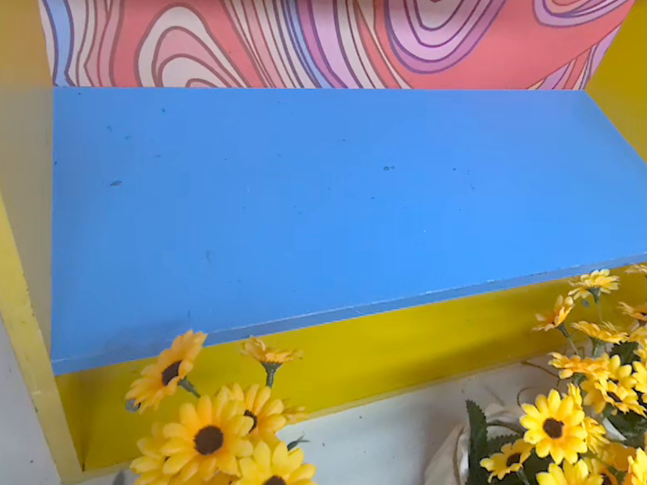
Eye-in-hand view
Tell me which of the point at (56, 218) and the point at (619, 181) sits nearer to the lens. the point at (56, 218)
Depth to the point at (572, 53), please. 0.776 metres
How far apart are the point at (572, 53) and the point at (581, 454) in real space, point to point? 0.655 metres
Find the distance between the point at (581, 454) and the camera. 0.294 metres
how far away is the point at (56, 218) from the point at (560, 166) 0.384 metres
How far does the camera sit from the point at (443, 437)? 0.451 metres
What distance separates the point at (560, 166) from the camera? 0.463 metres
